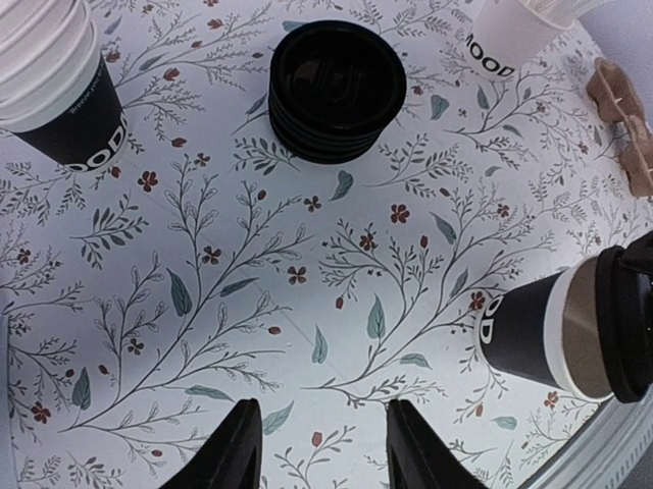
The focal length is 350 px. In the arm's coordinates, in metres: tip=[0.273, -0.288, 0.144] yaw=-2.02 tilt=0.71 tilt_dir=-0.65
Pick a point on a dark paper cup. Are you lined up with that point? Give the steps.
Dark paper cup: pixel (536, 333)
Spot straight below the gripper: (290, 364)
Error right in the picture ≈ 0.132 m
Error up in the picture ≈ 0.017 m
Picture right, in the arm's axes = (cos(yaw), sin(yaw)) = (cos(-2.02), sin(-2.02)) = (-0.434, -0.901)
Picture up, in the arm's axes = (-sin(yaw), cos(yaw)) = (0.901, -0.434)
Move = error right · picture right + error up · picture up = 0.132 · (-0.434, -0.901) + 0.017 · (0.901, -0.434) = (-0.042, -0.126) m
Target = tip + move = (0.273, -0.288) + (-0.042, -0.126) = (0.231, -0.414) m
Length of the move = √((-0.042)² + (-0.126)²) = 0.133 m
Lined up (within 0.02 m)? 0.133 ≥ 0.02, so no
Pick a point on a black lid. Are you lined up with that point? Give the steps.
Black lid: pixel (337, 75)
Spot straight below the gripper: (290, 364)
Error right in the picture ≈ 0.022 m
Error up in the picture ≈ 0.191 m
Picture right, in the arm's axes = (cos(yaw), sin(yaw)) = (cos(-2.02), sin(-2.02)) = (-0.434, -0.901)
Picture up, in the arm's axes = (-sin(yaw), cos(yaw)) = (0.901, -0.434)
Move = error right · picture right + error up · picture up = 0.022 · (-0.434, -0.901) + 0.191 · (0.901, -0.434) = (0.163, -0.103) m
Target = tip + move = (0.273, -0.288) + (0.163, -0.103) = (0.436, -0.391) m
Length of the move = √(0.163² + (-0.103)²) = 0.193 m
Lined up (within 0.02 m)? 0.193 ≥ 0.02, so no
